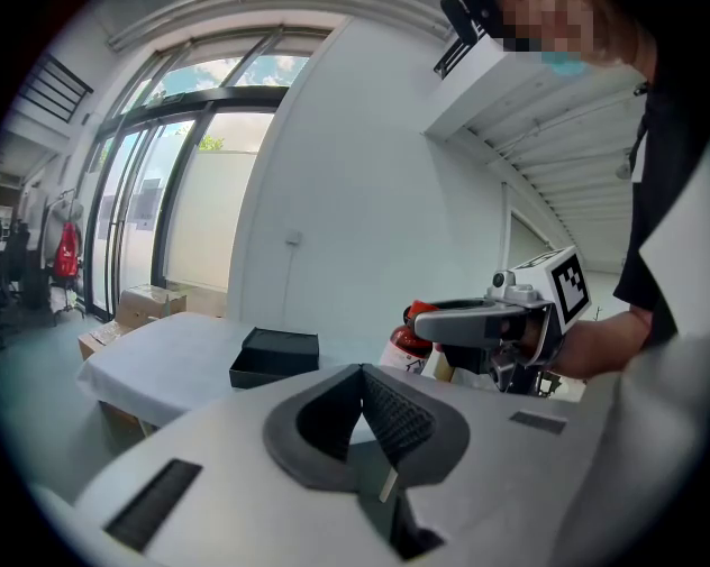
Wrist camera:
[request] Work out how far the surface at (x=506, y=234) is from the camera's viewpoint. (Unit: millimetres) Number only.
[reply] 1453
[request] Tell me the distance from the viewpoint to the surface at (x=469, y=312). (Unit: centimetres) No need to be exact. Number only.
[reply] 13
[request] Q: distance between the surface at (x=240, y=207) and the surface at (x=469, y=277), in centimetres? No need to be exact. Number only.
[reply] 190
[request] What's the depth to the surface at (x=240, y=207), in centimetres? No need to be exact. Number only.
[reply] 92
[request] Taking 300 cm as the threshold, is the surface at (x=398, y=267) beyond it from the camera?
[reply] no
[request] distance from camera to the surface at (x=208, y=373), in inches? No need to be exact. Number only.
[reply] 15
